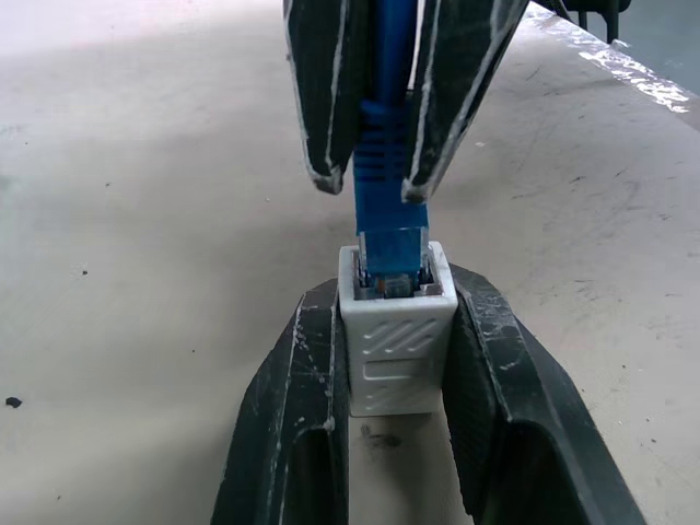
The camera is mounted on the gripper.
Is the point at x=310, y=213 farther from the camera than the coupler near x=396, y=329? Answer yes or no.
Yes.

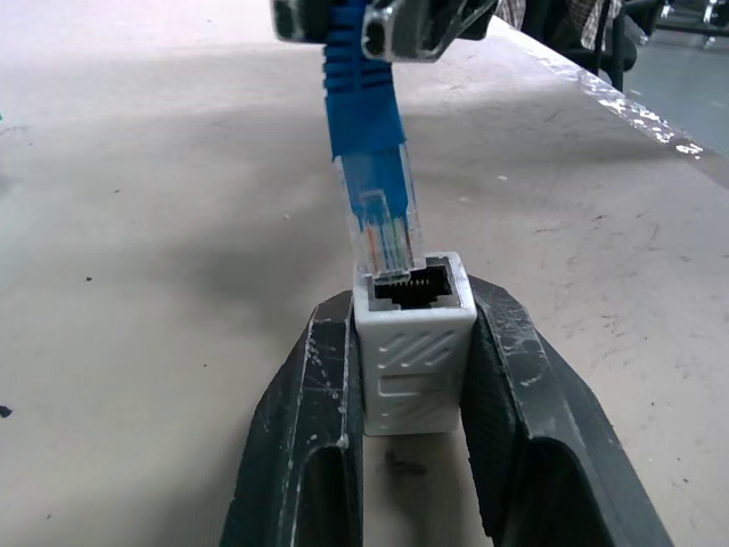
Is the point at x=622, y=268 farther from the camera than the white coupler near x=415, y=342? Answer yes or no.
Yes.

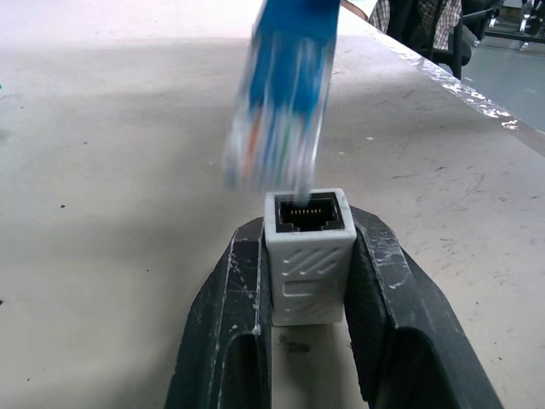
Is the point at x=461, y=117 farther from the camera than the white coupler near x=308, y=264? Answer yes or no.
Yes.

